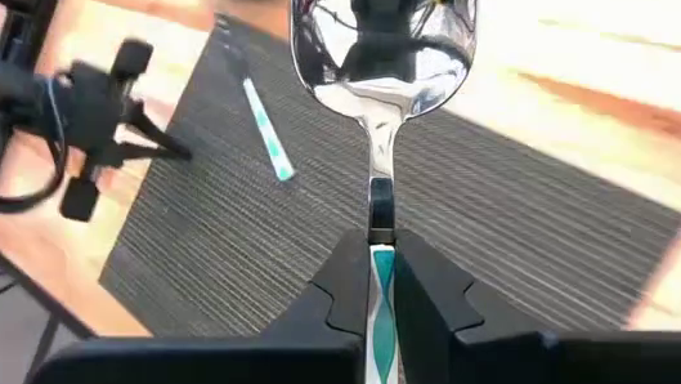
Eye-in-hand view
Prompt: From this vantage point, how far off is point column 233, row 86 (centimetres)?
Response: The camera is 45.5 cm from point column 233, row 86.

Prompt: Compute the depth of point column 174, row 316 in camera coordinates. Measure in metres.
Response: 0.466 m or so.

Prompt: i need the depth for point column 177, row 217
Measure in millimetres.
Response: It's 474 mm away.

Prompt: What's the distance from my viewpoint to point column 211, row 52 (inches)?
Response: Somewhere near 18.6 in.

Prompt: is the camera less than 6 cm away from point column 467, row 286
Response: No

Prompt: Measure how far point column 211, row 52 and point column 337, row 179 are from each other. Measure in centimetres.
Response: Approximately 21.7 cm.

